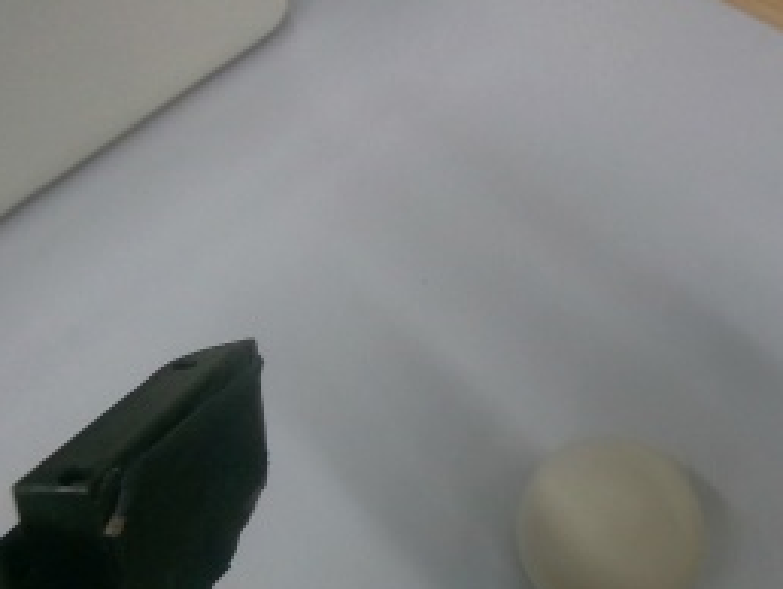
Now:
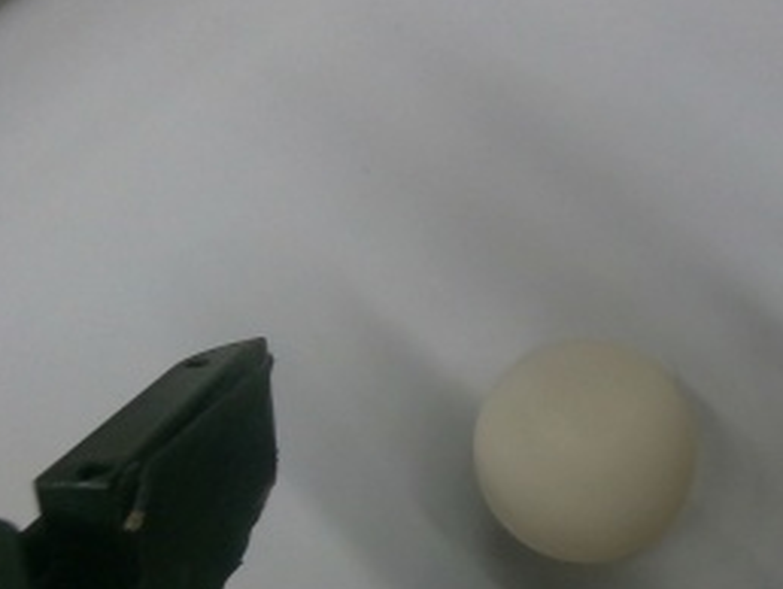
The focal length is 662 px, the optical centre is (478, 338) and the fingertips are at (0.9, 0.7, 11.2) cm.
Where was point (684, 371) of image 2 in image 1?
[696, 459]
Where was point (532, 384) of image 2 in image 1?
[567, 466]
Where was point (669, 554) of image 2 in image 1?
out of view
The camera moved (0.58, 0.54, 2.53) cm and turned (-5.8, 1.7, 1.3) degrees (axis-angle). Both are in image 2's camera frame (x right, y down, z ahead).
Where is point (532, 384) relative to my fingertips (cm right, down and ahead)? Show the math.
In image 1: (567, 466)
Lens distortion: small
Corrected for the turn = (567, 466) rotated by (5.8, -1.7, -1.3) degrees = (548, 395)
Disparity in x = 548 - 532 = 16 px
Pixels from centre = 548 - 478 = 70 px
Depth = (focal length * move right - pixels from centre * move ahead) / disparity = (662 * 0.58 - 70 * 2.53) / 16 = (383.96 - 177.1) / 16 = 206.86 / 16 = 12.9 cm
Right of the camera = (x - centre x) * depth / focal length = (532 - 478) * 12.9 / 662 = 1.1 cm
Down from the camera = (y - centre y) * depth / focal length = (384 - 338) * 12.9 / 662 = 0.9 cm
Offset = (right, down, depth) - fingertips = (1.1, 0.9, 12.9) - (0.9, 0.7, 11.2) = (0.2, 0.2, 1.7) cm
Would the fingertips close on that exact spot? no
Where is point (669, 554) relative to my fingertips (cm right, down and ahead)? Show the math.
In image 1: out of view, so can't triangulate
Depth by eye ~ 13.5 cm
Right of the camera = (x - centre x) * depth / focal length = (669 - 478) * 13.5 / 662 = 3.9 cm
Down from the camera = (y - centre y) * depth / focal length = (554 - 338) * 13.5 / 662 = 4.4 cm
Offset = (right, down, depth) - fingertips = (3.9, 4.4, 13.5) - (0.9, 0.7, 11.2) = (3.0, 3.7, 2.3) cm
Would the fingertips close on that exact spot? no
